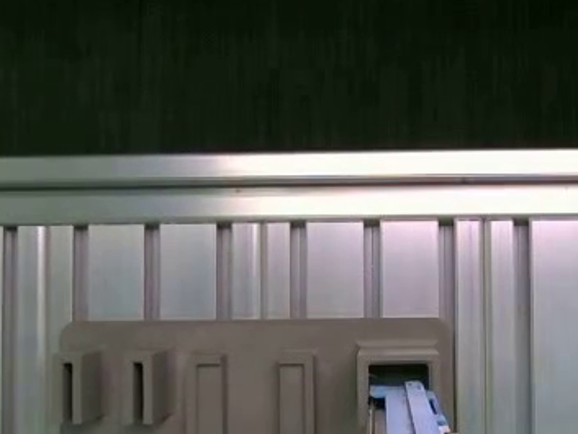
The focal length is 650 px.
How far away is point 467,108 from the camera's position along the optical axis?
3.769 feet

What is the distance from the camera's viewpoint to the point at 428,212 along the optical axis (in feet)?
1.12

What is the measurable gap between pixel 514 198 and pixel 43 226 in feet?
0.84

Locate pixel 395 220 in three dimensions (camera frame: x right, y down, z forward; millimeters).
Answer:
(57, 2, 344)

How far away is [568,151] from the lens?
331 mm

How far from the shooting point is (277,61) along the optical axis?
1.21 meters

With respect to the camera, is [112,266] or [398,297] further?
[112,266]

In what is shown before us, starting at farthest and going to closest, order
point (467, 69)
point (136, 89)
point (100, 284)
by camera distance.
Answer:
point (136, 89)
point (467, 69)
point (100, 284)

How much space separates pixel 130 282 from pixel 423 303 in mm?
158

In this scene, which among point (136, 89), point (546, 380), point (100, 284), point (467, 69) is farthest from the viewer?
point (136, 89)

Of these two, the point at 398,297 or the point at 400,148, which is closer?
the point at 398,297

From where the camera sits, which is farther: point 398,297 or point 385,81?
point 385,81

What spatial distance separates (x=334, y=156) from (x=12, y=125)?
107.0 cm

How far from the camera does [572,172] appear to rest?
33.0 cm

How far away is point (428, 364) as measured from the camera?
29.4 cm

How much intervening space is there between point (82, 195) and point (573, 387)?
0.932 ft

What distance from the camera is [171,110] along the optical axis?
123.0cm

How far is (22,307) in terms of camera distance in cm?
37.0

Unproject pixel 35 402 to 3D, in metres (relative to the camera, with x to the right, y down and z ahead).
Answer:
(-0.136, 0.101, 0.364)

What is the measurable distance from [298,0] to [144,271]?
0.95 meters

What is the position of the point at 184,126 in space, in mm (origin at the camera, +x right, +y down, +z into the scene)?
(-186, -162, 1223)

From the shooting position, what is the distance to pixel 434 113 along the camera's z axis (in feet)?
3.80

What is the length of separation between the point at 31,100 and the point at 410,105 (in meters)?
0.69
